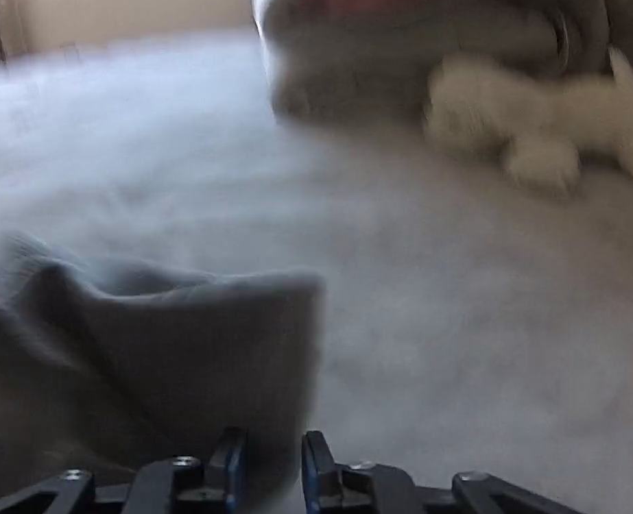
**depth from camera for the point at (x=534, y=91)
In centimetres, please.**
Approx. 51.6 cm

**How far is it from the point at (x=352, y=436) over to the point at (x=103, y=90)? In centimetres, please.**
Approx. 90.4 cm

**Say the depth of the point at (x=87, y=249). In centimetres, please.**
Approx. 40.5 cm

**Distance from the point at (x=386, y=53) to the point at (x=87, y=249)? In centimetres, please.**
Approx. 47.0 cm

